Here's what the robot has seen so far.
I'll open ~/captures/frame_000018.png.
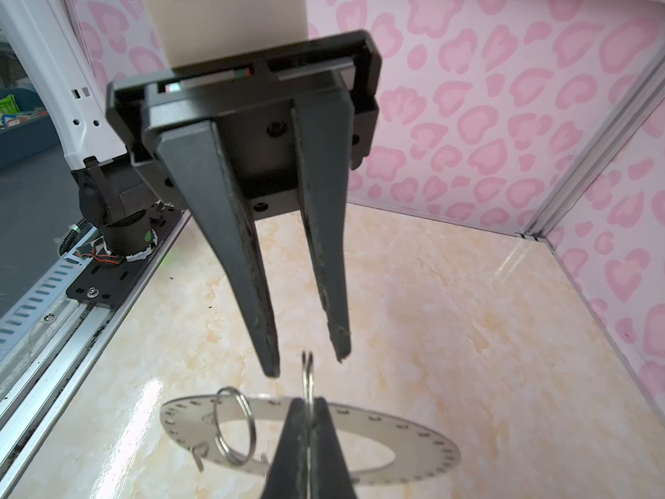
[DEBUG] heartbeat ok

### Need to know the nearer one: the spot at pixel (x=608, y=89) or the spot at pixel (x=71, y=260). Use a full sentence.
Of the spot at pixel (x=608, y=89) and the spot at pixel (x=71, y=260), the camera is closer to the spot at pixel (x=71, y=260).

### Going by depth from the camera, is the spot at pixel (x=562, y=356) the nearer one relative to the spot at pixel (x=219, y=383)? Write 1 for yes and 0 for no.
0

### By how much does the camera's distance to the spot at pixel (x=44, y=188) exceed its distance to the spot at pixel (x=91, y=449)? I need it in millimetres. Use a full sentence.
The spot at pixel (x=44, y=188) sits deeper in the scene than the spot at pixel (x=91, y=449), by 211 millimetres.

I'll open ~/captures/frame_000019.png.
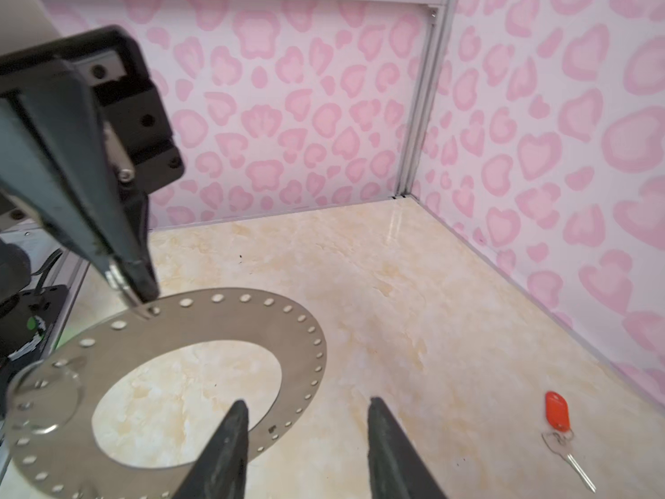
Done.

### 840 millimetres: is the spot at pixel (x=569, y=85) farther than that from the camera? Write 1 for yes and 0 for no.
0

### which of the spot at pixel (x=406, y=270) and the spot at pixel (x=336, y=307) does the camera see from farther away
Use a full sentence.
For the spot at pixel (x=406, y=270) versus the spot at pixel (x=336, y=307), the deeper object is the spot at pixel (x=406, y=270).

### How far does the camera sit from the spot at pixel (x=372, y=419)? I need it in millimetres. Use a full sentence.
In camera coordinates, the spot at pixel (x=372, y=419) has a depth of 88 millimetres.

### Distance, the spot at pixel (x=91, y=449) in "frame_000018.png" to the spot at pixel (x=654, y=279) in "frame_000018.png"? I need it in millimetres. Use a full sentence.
The vector from the spot at pixel (x=91, y=449) in "frame_000018.png" to the spot at pixel (x=654, y=279) in "frame_000018.png" has a length of 766 millimetres.

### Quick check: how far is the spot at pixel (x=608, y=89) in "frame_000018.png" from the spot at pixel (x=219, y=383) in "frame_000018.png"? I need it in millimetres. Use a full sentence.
Measured point to point, the spot at pixel (x=608, y=89) in "frame_000018.png" and the spot at pixel (x=219, y=383) in "frame_000018.png" are 768 millimetres apart.

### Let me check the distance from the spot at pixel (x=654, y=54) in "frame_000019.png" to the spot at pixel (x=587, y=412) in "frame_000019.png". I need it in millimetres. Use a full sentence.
As the crow flies, the spot at pixel (x=654, y=54) in "frame_000019.png" to the spot at pixel (x=587, y=412) in "frame_000019.png" is 401 millimetres.

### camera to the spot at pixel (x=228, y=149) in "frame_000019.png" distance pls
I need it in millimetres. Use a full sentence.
The camera sees the spot at pixel (x=228, y=149) in "frame_000019.png" at a depth of 645 millimetres.

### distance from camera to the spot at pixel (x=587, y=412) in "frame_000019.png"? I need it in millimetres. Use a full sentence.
Measured from the camera, the spot at pixel (x=587, y=412) in "frame_000019.png" is 385 millimetres away.

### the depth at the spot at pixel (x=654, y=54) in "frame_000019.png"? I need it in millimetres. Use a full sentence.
The spot at pixel (x=654, y=54) in "frame_000019.png" lies at roughly 383 millimetres from the camera.

